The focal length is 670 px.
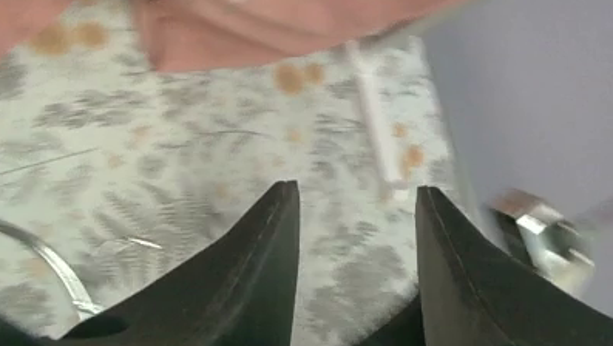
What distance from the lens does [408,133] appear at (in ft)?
2.85

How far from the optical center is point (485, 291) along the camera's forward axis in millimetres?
86

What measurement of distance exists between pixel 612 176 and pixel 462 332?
804 mm

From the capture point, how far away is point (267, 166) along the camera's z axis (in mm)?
724

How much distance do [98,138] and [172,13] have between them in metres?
0.14

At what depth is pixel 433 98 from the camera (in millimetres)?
916

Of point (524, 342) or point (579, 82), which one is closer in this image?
point (524, 342)

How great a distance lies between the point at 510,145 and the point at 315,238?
0.34 meters

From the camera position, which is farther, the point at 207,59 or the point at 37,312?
the point at 207,59

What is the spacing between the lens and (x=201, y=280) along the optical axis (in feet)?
0.31

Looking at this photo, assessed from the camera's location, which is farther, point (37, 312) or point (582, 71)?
point (582, 71)

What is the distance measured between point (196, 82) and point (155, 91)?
49mm

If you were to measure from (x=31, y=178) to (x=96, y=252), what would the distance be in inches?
3.25

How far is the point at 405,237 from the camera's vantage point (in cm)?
82.5

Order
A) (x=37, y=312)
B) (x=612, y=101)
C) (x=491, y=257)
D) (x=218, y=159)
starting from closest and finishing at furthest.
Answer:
1. (x=491, y=257)
2. (x=37, y=312)
3. (x=218, y=159)
4. (x=612, y=101)

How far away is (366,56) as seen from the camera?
80.3cm

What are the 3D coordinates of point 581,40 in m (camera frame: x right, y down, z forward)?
(0.349, -0.167, 0.801)

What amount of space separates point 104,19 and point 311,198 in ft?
0.94

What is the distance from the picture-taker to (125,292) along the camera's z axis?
0.60 metres

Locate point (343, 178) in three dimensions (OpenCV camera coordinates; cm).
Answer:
(4.5, 0.5, 78.6)

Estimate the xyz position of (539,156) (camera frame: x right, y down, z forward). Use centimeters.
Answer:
(31.6, -2.2, 87.4)

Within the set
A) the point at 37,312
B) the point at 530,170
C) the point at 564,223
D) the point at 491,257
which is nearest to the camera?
the point at 491,257

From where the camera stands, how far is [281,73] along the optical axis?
76.4 cm
